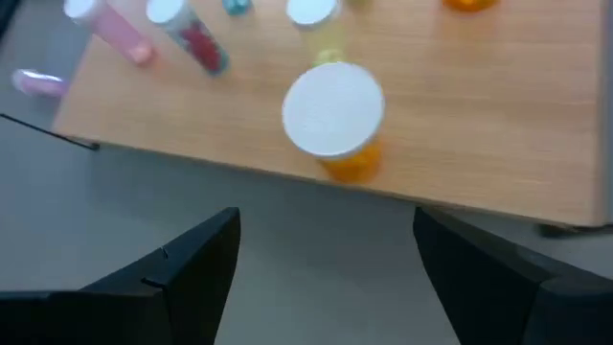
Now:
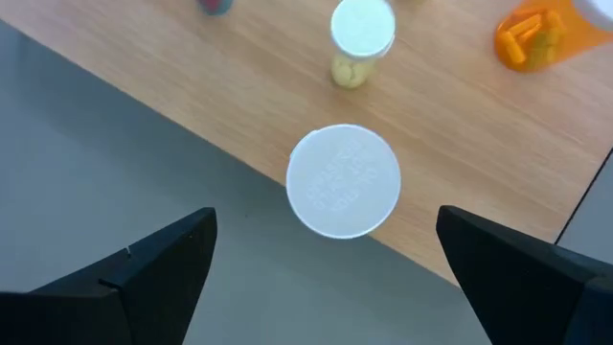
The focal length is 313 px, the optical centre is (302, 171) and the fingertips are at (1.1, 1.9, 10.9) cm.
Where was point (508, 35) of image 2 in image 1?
out of view
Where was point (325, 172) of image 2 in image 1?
[314, 106]
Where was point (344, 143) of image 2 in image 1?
[324, 79]
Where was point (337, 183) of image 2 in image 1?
[326, 109]
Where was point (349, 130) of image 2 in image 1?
[323, 68]
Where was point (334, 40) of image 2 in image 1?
[293, 20]
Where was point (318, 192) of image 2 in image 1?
[312, 122]
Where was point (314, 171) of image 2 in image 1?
[306, 108]
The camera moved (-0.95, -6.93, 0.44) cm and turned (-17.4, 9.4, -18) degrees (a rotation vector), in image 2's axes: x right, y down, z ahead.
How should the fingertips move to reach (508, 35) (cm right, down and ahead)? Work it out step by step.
Match in image 1: out of view, so can't triangulate
Depth ~ 17.3 cm
Right of the camera = (x - centre x) * depth / focal length = (508 - 302) * 17.3 / 313 = 11.4 cm
Down from the camera = (y - centre y) * depth / focal length = (35 - 171) * 17.3 / 313 = -7.5 cm
From the fingertips = (right, down, depth) - fingertips = (11.4, -7.5, 17.3) - (1.1, 1.9, 10.9) = (10.3, -9.4, 6.4) cm
Between the fingers? no
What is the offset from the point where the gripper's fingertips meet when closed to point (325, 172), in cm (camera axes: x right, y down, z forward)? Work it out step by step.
Match in image 1: (314, 106)
Lens distortion: small
Without the rotation = (314, 106) rotated by (17.4, -9.4, 18) degrees = (299, -3)
Shift in y = -3 - 172 = -175 px
Pixels from centre = -3 - 171 = -174 px
Depth = (focal length * move down - pixels from centre * move ahead) / shift = (313 * (-6.93) - (-174) * 0.44) / (-175) = (-2169.09 - (-76.56)) / (-175) = -2092.53 / (-175) = 12.0 cm
Right of the camera = (x - centre x) * depth / focal length = (325 - 302) * 12.0 / 313 = 0.9 cm
Down from the camera = (y - centre y) * depth / focal length = (172 - 171) * 12.0 / 313 = 0.0 cm
From the fingertips = (right, down, depth) - fingertips = (0.9, 0.0, 12.0) - (1.1, 1.9, 10.9) = (-0.2, -1.9, 1.1) cm
Between the fingers? no
